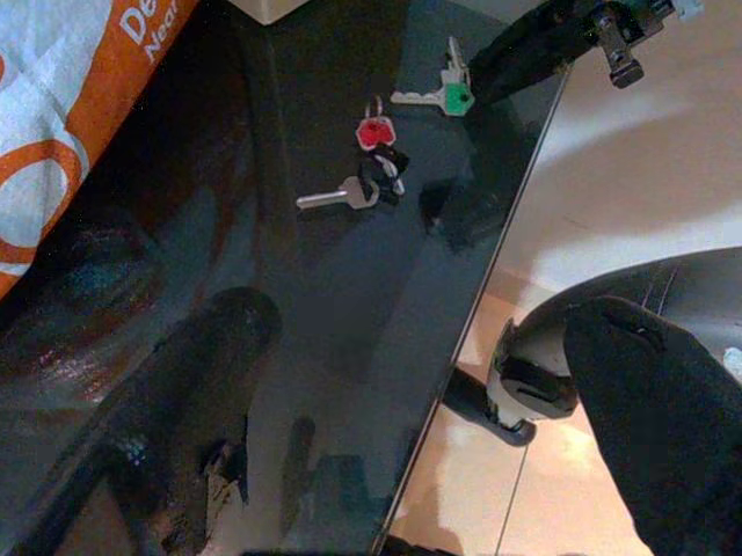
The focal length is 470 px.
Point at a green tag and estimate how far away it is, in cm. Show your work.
Pixel: (459, 99)
Edge pixels: (446, 98), (475, 100)
Apparent span = √((475 − 446)² + (100 − 98)²) = 29 px
Physical span ≈ 1.9 cm
Depth = focal length × physical span / apparent span = 470 × 1.9 / 29 = 30.8 cm
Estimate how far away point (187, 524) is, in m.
0.067
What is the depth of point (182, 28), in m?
0.288
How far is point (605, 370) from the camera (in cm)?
8.9
